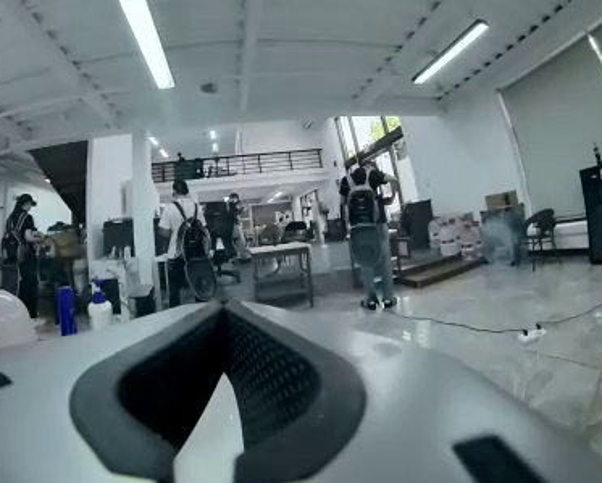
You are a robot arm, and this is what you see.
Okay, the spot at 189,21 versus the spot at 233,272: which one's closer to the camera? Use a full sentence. From the camera's viewpoint, the closer of the spot at 189,21 and the spot at 233,272 is the spot at 189,21.
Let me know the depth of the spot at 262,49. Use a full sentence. The z-distance from the camera to the spot at 262,49 is 2.15 m.
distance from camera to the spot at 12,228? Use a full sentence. The estimated depth of the spot at 12,228 from the camera is 1.75 m.
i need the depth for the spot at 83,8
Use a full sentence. The z-distance from the camera to the spot at 83,8 is 0.86 m.
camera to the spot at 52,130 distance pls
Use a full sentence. The distance from the camera to the spot at 52,130 is 2.26 m.
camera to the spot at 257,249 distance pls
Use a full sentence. The spot at 257,249 has a depth from the camera of 3.24 m.
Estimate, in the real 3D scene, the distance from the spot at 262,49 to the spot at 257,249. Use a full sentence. The distance from the spot at 262,49 to the spot at 257,249 is 2.47 m.
